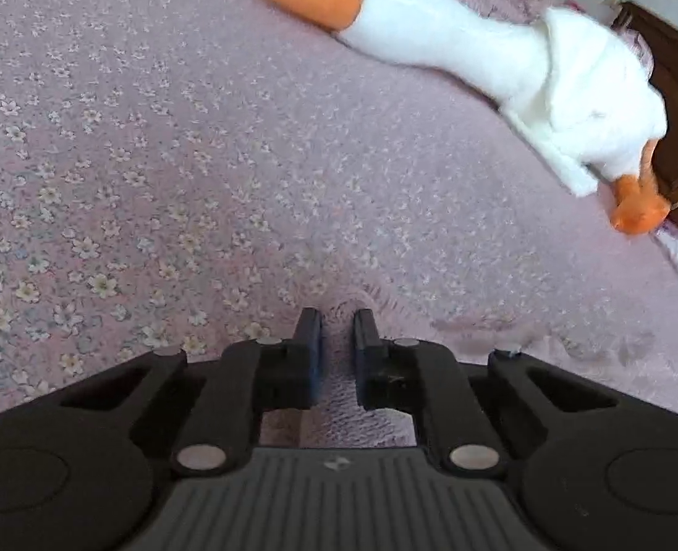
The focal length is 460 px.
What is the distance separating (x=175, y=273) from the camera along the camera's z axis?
0.693 ft

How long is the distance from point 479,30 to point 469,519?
67.5 centimetres

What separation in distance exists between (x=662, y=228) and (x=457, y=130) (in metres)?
0.632

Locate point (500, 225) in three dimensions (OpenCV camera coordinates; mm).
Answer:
(158, -47, 434)

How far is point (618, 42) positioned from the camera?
24.78 inches

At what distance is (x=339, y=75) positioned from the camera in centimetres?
46.9

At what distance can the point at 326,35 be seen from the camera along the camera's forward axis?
534 millimetres

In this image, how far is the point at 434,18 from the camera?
52.6cm

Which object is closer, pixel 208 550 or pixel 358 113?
pixel 208 550

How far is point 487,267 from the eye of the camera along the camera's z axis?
1.209 feet

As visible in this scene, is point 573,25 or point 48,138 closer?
point 48,138

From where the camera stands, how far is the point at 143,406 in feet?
0.249

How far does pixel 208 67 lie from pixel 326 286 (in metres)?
0.222

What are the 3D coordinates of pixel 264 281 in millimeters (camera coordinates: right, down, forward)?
(-39, 3, 239)

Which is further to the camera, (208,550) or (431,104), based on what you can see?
(431,104)

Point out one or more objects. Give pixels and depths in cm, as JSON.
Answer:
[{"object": "plush goose", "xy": [495, 52], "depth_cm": 60.0}, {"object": "flowered bed", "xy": [30, 102], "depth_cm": 21.9}]

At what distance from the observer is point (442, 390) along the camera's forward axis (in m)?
0.086

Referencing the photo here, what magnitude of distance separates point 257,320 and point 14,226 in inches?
4.93
